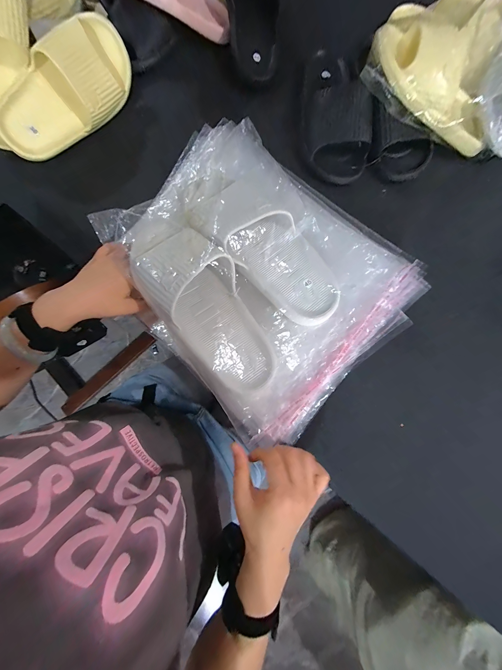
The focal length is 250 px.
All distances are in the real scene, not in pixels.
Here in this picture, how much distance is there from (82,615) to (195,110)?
724 mm

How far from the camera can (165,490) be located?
27.6 centimetres

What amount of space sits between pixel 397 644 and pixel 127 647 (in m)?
0.852

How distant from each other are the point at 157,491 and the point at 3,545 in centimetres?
13.0

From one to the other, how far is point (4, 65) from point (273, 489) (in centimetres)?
70.1

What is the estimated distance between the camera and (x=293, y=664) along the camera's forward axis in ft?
2.951

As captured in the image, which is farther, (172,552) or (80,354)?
(80,354)

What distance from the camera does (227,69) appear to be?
1.538 ft

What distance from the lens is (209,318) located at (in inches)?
13.12

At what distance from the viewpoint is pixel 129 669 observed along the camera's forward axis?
159 mm

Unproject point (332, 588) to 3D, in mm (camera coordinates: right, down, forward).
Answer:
(284, 877, 855)

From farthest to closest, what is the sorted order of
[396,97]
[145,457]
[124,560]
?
[396,97] → [145,457] → [124,560]

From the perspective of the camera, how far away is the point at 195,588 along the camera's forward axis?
0.954ft

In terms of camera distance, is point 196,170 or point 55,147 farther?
point 55,147

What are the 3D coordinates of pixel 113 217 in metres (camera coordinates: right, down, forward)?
(-0.193, -0.164, 0.344)

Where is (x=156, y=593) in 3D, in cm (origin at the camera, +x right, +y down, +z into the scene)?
(-7.7, 21.1, 20.1)

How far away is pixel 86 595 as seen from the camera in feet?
0.536

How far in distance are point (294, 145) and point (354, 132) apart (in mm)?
98

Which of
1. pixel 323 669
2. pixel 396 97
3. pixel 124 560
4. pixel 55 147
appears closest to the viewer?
pixel 124 560

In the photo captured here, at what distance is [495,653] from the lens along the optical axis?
50.9cm

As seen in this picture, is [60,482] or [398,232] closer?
[60,482]

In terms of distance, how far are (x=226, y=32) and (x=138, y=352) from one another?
105.6 cm

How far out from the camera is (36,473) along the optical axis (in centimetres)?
21.1
